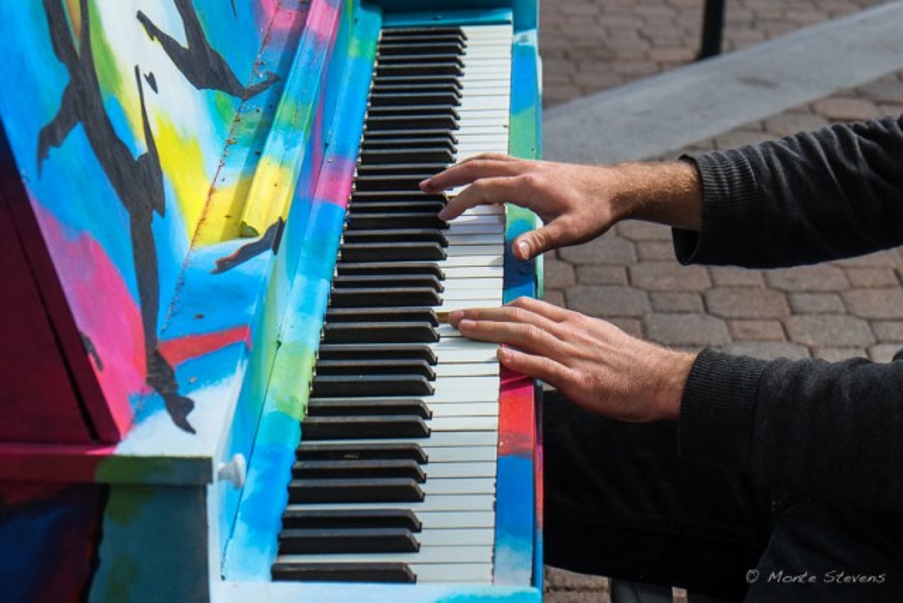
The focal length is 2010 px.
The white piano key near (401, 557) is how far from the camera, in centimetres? 146.7 cm, roughly.
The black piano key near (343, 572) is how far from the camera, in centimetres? 144.7 cm, roughly.
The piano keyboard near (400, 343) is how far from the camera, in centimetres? 170.9 cm, roughly.
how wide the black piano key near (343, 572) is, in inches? It measures about 0.5 in.
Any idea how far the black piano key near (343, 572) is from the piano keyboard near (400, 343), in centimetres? They're about 30.8 cm apart.
